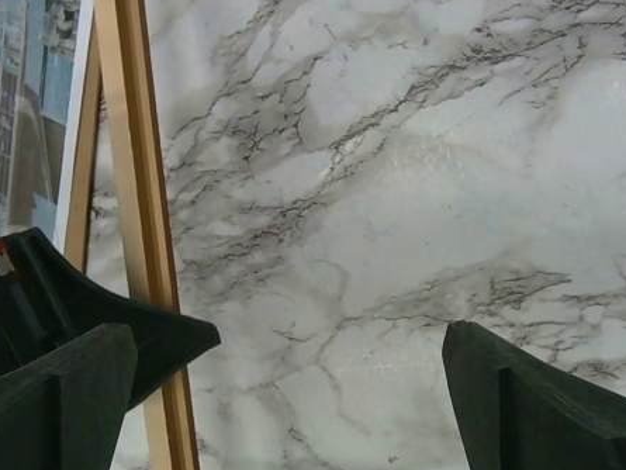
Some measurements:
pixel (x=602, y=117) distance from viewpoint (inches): 10.2
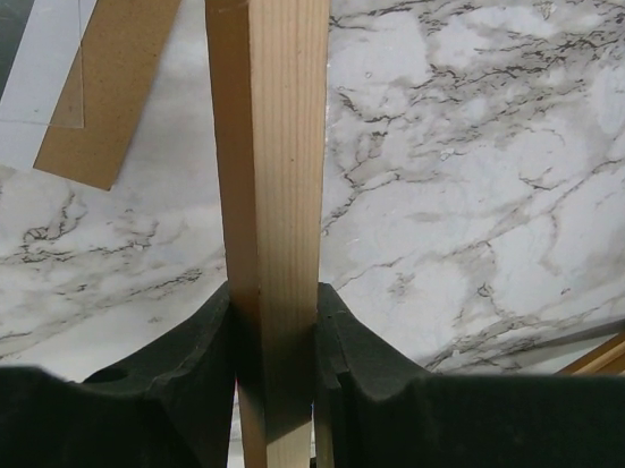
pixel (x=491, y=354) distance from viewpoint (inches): 12.1
